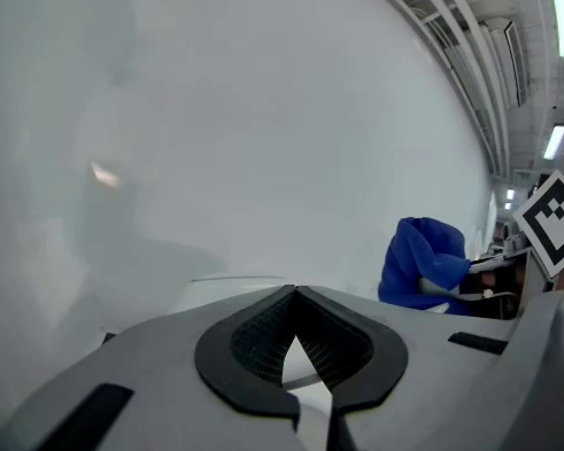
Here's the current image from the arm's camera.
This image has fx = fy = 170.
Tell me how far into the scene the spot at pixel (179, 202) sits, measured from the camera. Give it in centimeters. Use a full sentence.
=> From the viewpoint of this photo, the spot at pixel (179, 202) is 51.6 centimeters away.
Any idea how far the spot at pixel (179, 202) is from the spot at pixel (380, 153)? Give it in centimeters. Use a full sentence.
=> Measured in 3D, the distance from the spot at pixel (179, 202) to the spot at pixel (380, 153) is 93.2 centimeters.
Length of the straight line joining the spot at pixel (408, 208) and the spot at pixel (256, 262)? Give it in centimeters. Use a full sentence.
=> A string stretched from the spot at pixel (408, 208) to the spot at pixel (256, 262) would measure 101.3 centimeters.
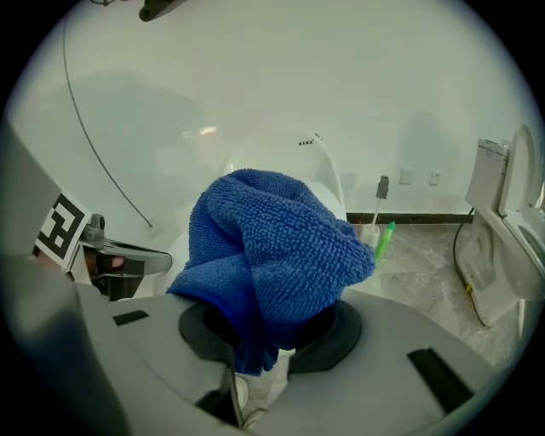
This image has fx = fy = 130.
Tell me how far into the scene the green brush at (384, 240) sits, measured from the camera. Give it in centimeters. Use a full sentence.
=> From the viewpoint of this photo, the green brush at (384, 240) is 46.4 centimeters away.
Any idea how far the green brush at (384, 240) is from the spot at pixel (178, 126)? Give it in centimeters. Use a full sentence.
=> Measured in 3D, the distance from the green brush at (384, 240) to the spot at pixel (178, 126) is 121.7 centimeters.
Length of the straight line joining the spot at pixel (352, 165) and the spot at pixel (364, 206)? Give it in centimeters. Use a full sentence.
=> A string stretched from the spot at pixel (352, 165) to the spot at pixel (364, 206) would measure 28.1 centimeters.
